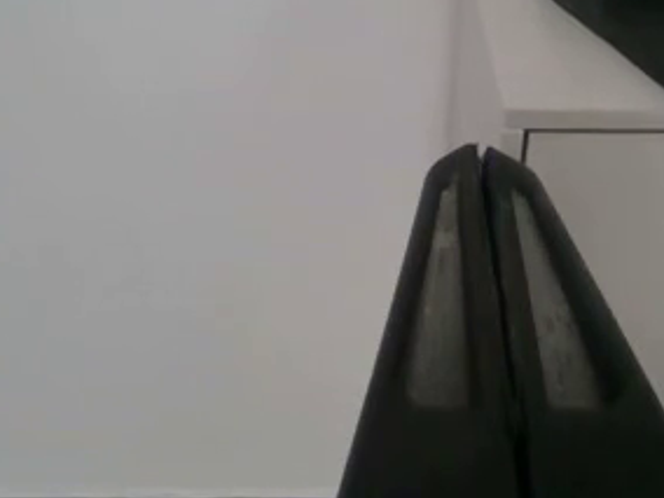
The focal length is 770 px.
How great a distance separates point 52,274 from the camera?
0.62m

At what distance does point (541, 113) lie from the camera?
10.14 inches

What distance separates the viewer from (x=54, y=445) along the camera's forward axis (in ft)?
2.46

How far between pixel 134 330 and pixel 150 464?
173mm

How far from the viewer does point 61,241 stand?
60.5 cm

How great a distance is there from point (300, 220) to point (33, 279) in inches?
8.71

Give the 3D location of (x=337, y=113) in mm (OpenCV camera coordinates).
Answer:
(4, -94, 525)

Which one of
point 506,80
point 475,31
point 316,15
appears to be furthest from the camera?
point 316,15

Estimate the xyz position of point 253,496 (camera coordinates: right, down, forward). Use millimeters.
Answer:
(-77, 247, 782)

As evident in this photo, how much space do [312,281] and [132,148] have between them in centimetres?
17.1

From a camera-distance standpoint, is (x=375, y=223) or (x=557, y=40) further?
(x=375, y=223)

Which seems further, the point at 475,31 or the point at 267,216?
the point at 267,216

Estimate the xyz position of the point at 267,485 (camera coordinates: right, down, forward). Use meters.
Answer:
(-0.063, 0.233, 0.772)

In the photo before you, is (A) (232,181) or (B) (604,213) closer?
(B) (604,213)

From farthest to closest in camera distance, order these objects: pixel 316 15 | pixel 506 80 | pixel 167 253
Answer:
pixel 167 253 > pixel 316 15 > pixel 506 80

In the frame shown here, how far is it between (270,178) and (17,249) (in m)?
0.21

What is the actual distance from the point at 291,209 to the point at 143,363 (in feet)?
0.69

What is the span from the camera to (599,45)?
0.984 feet

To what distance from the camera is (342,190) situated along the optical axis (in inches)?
22.09

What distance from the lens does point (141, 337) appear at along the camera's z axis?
66.1 cm

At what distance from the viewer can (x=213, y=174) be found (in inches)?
22.06

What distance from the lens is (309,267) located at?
604mm

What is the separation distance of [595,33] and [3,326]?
54.0 cm
